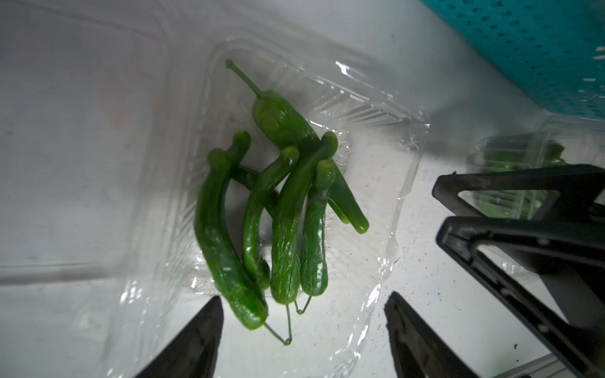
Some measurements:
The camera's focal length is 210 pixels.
In the direction the gripper is pointing, how far off is the turquoise basket at (540,40)? -> 0.11 meters.
Tell me if the tool tip is pointed at the pepper at (288,211) with no more than 0.04 meters of miss. (yes/no) -> Yes.
Q: lateral offset of the turquoise basket at (540,40) from the end effector's fingertips. -> Right: 0.17 meters.
The pepper at (288,211): how far in front of the fingers, along the direction the hand points? -> 0.04 meters.
Robot, how far up or down in your own frame do you need to shift to line up with the turquoise basket at (540,40)? -> Up: 0.11 meters.
